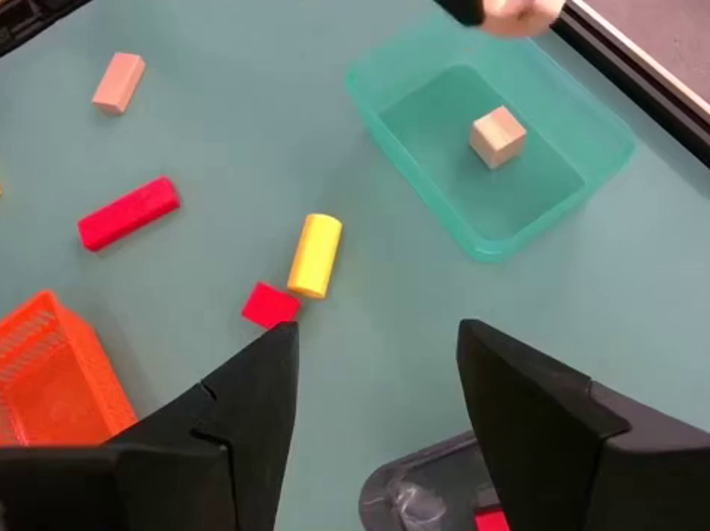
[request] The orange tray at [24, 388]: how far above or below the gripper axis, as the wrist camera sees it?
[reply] Offset is 18.1cm down.
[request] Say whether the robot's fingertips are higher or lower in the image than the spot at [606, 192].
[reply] The robot's fingertips are lower in the image.
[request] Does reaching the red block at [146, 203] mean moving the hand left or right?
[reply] Going by the photo, left.
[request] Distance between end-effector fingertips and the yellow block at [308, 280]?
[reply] Close to 25.6cm.
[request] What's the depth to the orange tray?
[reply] Somewhere near 40.2cm.
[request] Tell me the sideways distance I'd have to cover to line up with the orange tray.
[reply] My estimate is 27.8cm left.
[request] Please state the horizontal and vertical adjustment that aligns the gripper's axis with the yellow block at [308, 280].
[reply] The gripper should go 3.7cm left and 8.1cm down.
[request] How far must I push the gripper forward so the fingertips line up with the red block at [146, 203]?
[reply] Roughly 32.4cm ahead of the tips.
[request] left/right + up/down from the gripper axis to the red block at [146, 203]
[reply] Go 18.6cm left and 4.1cm down.
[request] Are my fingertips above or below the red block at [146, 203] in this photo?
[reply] The fingertips appear below the red block at [146, 203] in the photo.
